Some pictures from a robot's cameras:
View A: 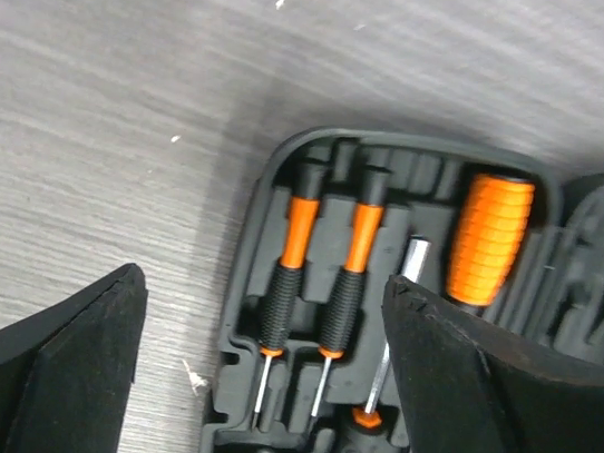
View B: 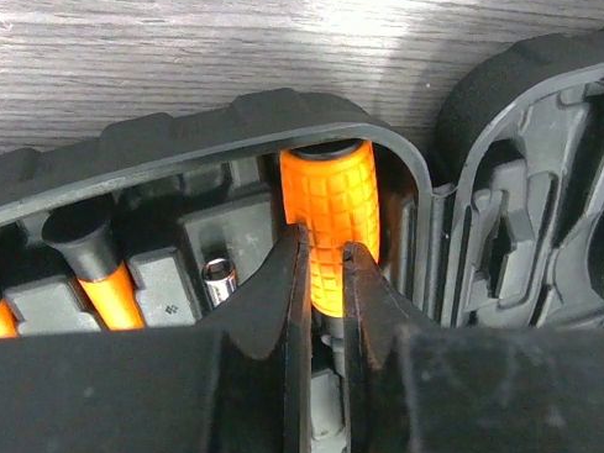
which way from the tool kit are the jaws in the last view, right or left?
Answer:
left
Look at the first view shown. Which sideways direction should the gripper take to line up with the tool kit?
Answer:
right
